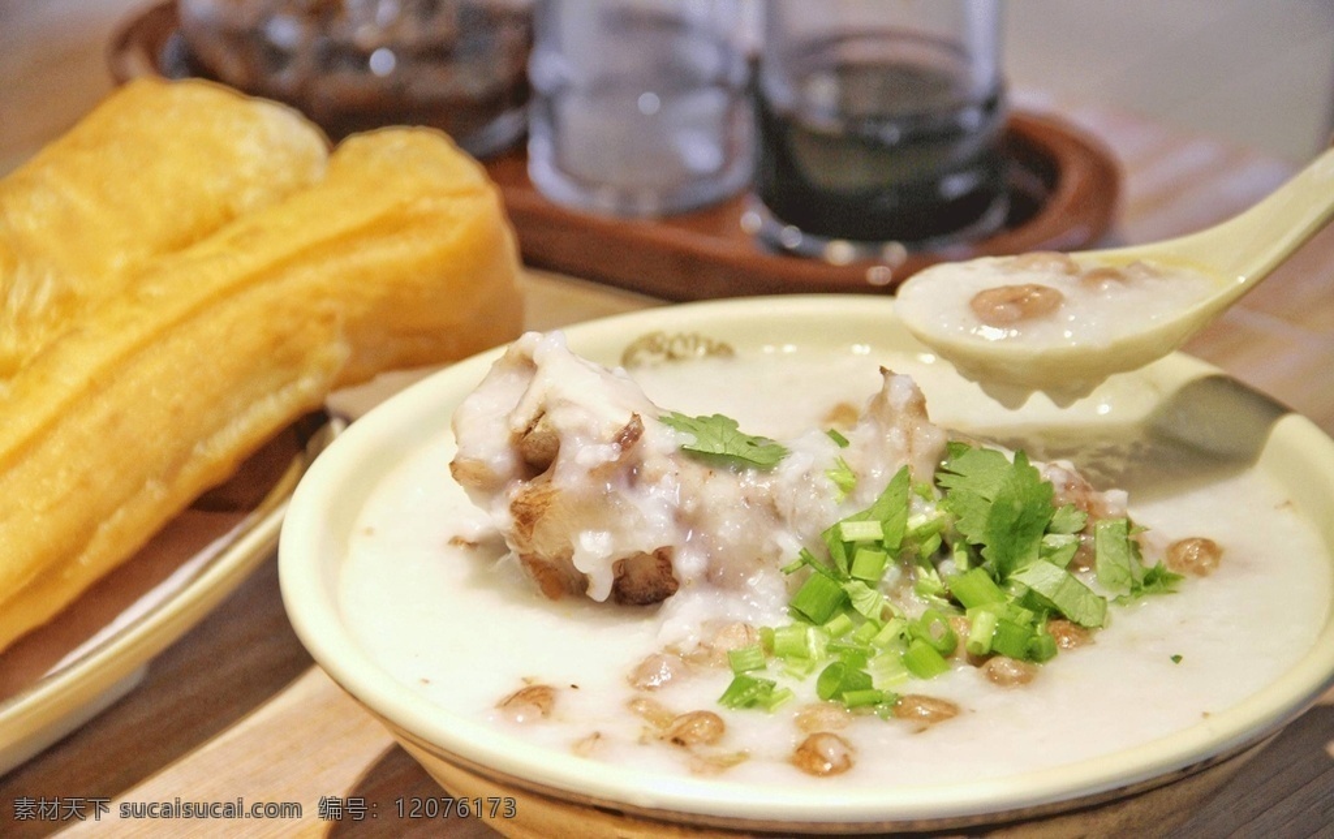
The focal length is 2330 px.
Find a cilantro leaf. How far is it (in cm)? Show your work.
Location: (997, 504)
Endpoints: (956, 443), (1035, 560)
Span in the image = sqrt((1035 - 956)^2 + (560 - 443)^2) = 141 px
Physical span: about 2.2 cm
Distance = focal length * physical span / span in the image = 2330 * 2.2 / 141 = 36.4 cm
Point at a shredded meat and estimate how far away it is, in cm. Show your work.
Location: (646, 486)
Endpoints: (450, 465), (926, 478)
Span in the image = sqrt((926 - 450)^2 + (478 - 465)^2) = 476 px
Physical span: about 7.5 cm
Distance = focal length * physical span / span in the image = 2330 * 7.5 / 476 = 36.7 cm
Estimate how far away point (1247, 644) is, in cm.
35.2
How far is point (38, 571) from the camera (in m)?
0.38
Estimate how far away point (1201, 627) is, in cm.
35.8
